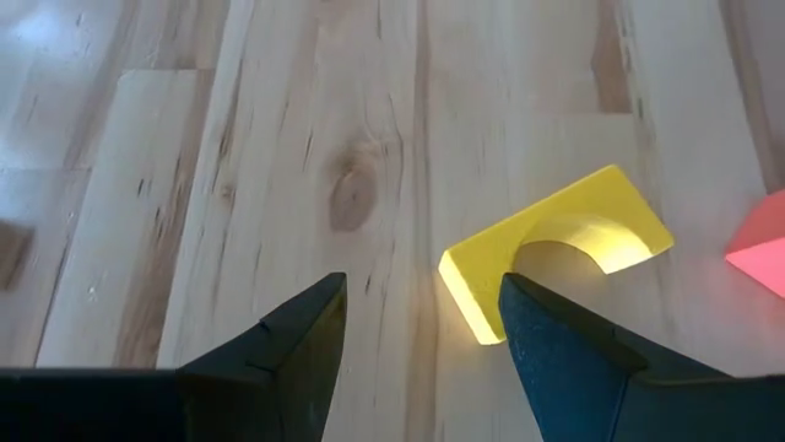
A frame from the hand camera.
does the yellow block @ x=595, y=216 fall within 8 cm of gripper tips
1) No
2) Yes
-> 2
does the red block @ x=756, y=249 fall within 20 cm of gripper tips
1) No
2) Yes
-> 2
